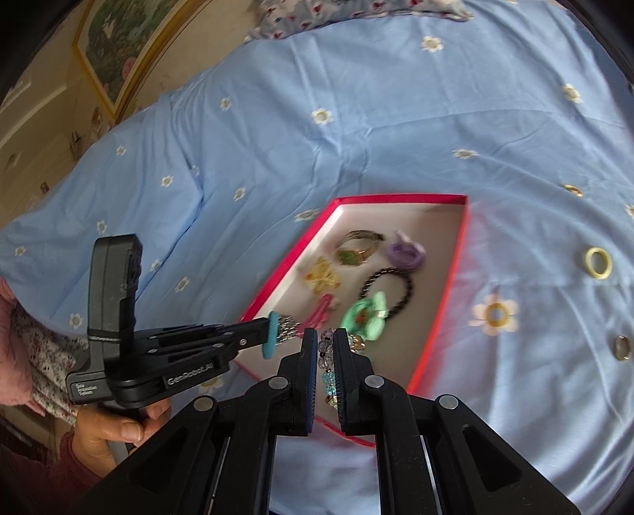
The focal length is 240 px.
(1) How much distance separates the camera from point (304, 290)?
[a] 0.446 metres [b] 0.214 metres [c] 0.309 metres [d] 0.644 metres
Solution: [c]
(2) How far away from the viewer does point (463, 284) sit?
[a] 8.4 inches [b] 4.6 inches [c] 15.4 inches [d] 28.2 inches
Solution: [a]
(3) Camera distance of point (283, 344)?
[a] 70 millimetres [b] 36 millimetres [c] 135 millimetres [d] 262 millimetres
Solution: [d]
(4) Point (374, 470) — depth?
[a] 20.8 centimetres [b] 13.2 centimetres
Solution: [b]
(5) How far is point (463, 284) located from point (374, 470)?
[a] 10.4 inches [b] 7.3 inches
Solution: [b]
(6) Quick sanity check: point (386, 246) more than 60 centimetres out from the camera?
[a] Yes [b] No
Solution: [b]
